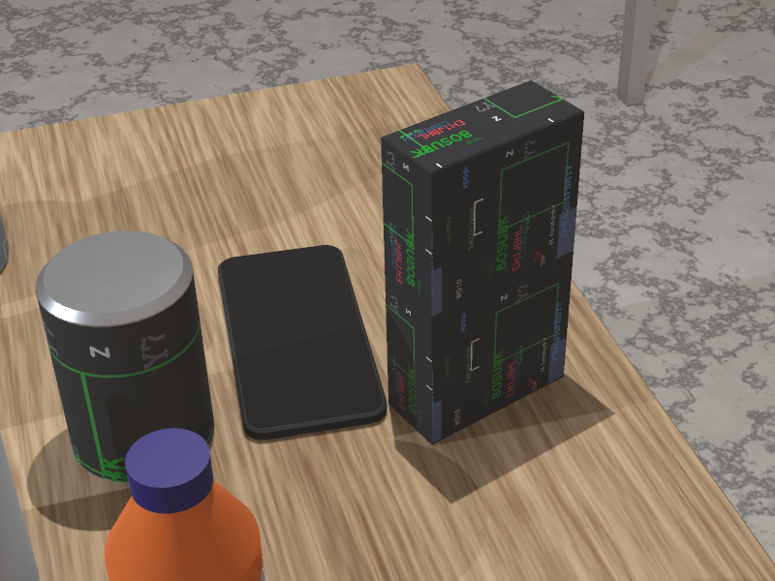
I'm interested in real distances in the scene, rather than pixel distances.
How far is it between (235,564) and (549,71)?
2.079 meters

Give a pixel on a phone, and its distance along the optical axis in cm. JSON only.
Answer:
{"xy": [298, 344], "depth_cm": 73.5}

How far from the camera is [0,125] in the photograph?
7.695 feet

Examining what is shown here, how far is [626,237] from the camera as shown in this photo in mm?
2028

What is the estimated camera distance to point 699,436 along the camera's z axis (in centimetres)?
167.6

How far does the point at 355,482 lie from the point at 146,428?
0.107 m

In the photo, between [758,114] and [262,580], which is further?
[758,114]

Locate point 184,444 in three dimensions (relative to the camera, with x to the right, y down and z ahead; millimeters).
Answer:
(-73, 56, 472)

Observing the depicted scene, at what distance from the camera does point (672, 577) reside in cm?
60.7

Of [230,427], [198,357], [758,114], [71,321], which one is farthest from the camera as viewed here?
[758,114]

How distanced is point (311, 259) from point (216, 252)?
0.212 feet

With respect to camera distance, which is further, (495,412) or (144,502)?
(495,412)

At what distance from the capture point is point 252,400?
699 mm

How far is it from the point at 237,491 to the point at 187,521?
0.624 ft

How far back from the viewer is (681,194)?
212.1 centimetres

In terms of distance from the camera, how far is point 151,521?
46.8cm

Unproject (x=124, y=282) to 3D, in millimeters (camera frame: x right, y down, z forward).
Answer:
(-123, -4, 614)

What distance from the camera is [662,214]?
6.811 feet
